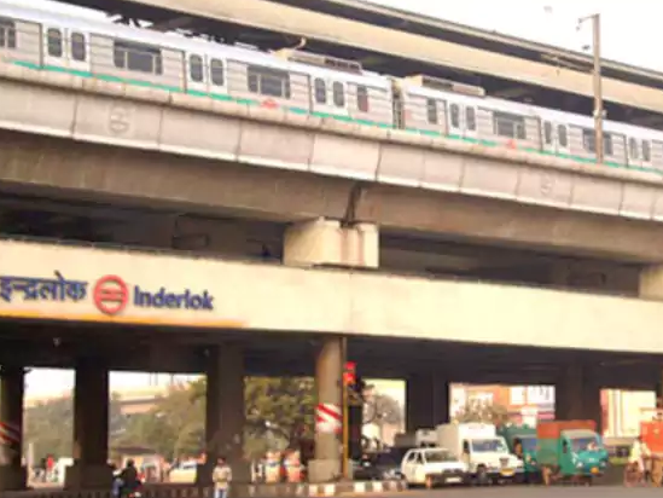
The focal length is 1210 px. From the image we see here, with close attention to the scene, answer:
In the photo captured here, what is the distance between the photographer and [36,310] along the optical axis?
37409 mm

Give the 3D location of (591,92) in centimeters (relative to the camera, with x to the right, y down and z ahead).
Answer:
(1397, -842, 6534)

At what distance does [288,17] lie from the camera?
2185 inches

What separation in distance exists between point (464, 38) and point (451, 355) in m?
17.1

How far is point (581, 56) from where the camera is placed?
66731 millimetres

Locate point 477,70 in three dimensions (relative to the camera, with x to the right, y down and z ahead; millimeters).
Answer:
(7409, -9031, 61575)

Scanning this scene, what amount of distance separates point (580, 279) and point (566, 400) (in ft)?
28.0

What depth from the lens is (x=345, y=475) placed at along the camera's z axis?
146ft

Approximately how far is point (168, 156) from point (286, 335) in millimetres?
8957

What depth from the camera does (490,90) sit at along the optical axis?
216 feet

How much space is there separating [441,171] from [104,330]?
13866 mm

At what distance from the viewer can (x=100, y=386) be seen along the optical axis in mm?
60415

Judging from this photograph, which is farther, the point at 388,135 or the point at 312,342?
the point at 312,342

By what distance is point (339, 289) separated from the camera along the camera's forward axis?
4430cm

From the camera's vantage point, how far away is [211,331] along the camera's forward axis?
44.4 metres

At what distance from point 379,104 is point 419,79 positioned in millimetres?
3260

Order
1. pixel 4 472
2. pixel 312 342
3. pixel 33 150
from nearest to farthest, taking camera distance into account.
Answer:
pixel 33 150 → pixel 312 342 → pixel 4 472

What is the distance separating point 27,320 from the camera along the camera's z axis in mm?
38252

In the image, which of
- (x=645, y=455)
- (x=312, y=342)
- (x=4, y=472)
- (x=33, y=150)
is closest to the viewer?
(x=33, y=150)

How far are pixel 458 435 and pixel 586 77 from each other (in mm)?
23415

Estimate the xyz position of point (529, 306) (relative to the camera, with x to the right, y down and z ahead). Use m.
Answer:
(8.19, 2.37, 50.13)

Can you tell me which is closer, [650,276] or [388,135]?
[388,135]

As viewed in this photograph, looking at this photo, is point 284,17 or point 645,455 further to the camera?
point 284,17
